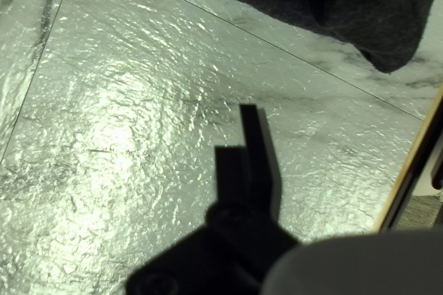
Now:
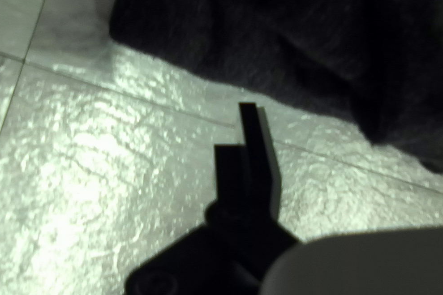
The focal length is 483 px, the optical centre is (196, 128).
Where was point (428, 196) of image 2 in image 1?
[398, 115]
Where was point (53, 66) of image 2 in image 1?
out of view
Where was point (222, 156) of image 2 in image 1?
on the gripper
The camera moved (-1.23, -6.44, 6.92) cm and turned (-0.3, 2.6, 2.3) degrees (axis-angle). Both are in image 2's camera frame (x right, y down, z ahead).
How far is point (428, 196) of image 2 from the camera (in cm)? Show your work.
In image 1: (398, 115)
Lens distortion: small
Without the rotation = (398, 115) rotated by (0.3, -2.6, -2.3) degrees = (372, 105)
Shift in y = 105 − 196 = -91 px
Pixels from centre = 105 − 128 = -23 px
Depth = (focal length × move down − pixels from centre × move ahead) / shift = (483 × (-6.44) − (-23) × 6.92) / (-91) = (-3110.52 − (-159.16)) / (-91) = -2951.36 / (-91) = 32.4 cm
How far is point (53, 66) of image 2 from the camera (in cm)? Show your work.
In image 1: out of view, so can't triangulate
Estimated depth ≈ 16.7 cm
